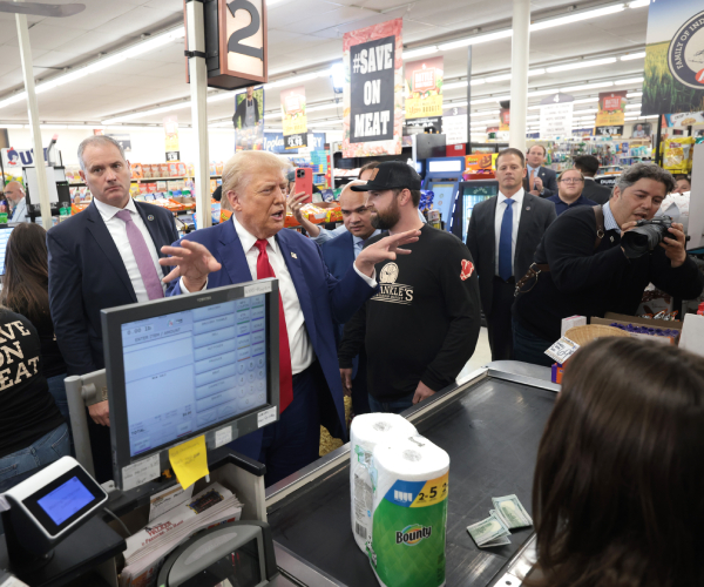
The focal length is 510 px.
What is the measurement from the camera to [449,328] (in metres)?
2.13

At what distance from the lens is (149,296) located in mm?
2508

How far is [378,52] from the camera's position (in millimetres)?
6105

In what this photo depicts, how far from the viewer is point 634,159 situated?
11664 mm

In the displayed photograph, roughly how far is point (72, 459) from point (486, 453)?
111 centimetres

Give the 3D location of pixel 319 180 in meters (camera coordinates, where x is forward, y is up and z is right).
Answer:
(10.57, 2.35, -0.67)

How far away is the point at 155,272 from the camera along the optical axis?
256cm

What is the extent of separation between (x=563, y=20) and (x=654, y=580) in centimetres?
987

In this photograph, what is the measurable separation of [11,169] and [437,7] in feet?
26.9

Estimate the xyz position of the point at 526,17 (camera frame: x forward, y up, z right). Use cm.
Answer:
(727, 394, 248)

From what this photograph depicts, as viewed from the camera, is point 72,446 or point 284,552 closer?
point 284,552

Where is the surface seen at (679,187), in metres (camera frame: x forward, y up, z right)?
(6.90, 1.44, 4.44)

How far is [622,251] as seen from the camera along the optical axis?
7.13 feet

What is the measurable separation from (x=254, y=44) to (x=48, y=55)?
9.97m

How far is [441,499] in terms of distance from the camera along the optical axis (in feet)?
3.05

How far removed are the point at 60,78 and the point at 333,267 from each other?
12202mm

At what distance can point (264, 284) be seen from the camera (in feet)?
3.47

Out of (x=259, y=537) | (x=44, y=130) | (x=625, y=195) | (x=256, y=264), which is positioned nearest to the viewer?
(x=259, y=537)

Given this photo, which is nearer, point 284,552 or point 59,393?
point 284,552

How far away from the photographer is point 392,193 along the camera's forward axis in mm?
2277

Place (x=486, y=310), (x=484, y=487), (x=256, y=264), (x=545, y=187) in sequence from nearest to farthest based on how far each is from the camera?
(x=484, y=487), (x=256, y=264), (x=486, y=310), (x=545, y=187)

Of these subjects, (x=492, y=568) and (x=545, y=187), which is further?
(x=545, y=187)

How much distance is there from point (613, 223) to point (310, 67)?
11108 millimetres
